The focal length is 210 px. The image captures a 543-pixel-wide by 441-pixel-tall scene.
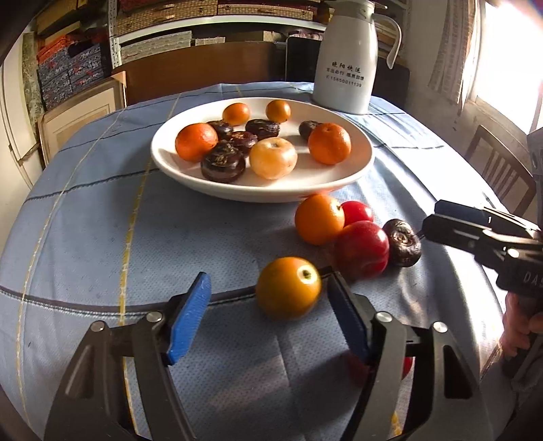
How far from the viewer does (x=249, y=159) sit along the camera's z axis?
17.7 centimetres

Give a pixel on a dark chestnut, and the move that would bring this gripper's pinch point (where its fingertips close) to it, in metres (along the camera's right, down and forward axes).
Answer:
[404,241], offset (0.107, -0.020, 0.009)

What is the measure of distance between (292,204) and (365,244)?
8.3 centimetres

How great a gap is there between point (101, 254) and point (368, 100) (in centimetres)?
54.9

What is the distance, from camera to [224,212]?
0.578 feet

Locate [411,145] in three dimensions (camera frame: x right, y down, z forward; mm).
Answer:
(282, -154, 320)

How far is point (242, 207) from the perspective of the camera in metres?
0.181

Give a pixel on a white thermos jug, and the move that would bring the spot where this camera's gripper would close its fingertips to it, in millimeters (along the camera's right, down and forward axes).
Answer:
(346, 57), offset (160, -375, 175)

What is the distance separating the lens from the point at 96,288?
0.386 ft

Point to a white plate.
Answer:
(353, 169)

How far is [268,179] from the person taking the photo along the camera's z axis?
0.597 ft

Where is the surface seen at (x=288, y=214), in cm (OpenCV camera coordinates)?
(1.8, -0.7, 17.8)

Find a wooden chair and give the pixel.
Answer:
(499, 169)

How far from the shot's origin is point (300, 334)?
0.114 meters

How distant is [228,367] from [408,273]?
0.151 meters

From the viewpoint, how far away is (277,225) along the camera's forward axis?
0.556 feet

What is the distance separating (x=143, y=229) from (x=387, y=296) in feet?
0.675

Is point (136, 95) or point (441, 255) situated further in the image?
point (136, 95)

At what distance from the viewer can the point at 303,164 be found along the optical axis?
214mm

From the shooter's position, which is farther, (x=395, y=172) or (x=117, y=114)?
(x=117, y=114)

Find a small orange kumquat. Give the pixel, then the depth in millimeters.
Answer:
(288,286), 101 millimeters

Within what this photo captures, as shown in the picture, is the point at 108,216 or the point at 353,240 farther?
the point at 108,216
